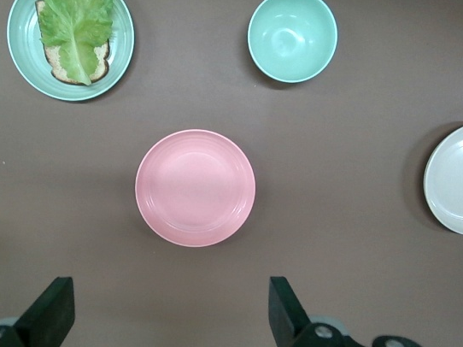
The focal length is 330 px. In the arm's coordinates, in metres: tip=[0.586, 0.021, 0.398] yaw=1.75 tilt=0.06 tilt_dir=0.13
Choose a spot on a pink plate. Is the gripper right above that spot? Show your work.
Pink plate: pixel (195, 181)
Where the gripper would land: (187, 160)
Gap right in the image ≈ 0.012 m
Gap up in the image ≈ -0.036 m
Image right, in the arm's axes = (cos(yaw), sin(yaw)) = (cos(1.75), sin(1.75)) = (-0.178, 0.984)
Image up, in the arm's axes = (-sin(yaw), cos(yaw)) = (-0.984, -0.178)
Move = gap right × image right + gap up × image up = 0.012 × (-0.178, 0.984) + (-0.036) × (-0.984, -0.178) = (0.033, 0.018) m
Goal = tip + move = (0.586, 0.021) + (0.033, 0.018) = (0.619, 0.039) m
Distance to move = √(0.033² + 0.018²) = 0.038 m
Lined up (within 0.02 m)? 0.038 ≥ 0.02, so no
